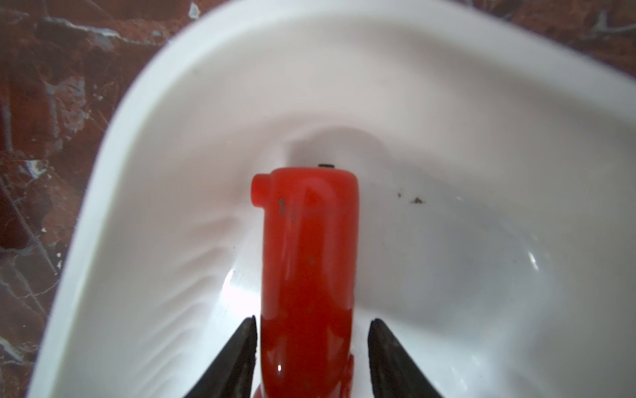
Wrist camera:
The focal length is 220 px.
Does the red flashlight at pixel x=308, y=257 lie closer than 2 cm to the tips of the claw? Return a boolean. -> false
